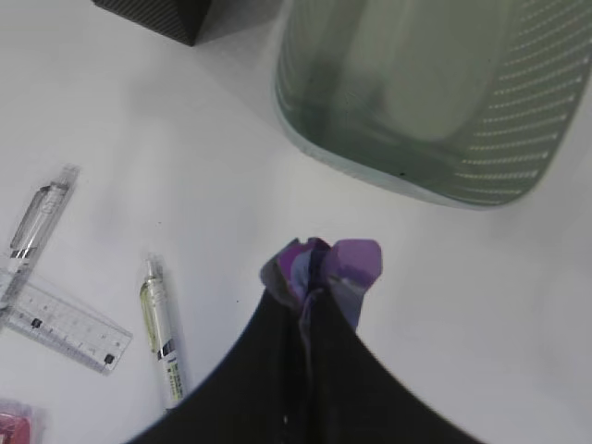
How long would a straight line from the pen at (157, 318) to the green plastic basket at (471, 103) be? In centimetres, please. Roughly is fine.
26 cm.
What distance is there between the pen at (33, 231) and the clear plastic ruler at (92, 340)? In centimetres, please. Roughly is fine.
8 cm.
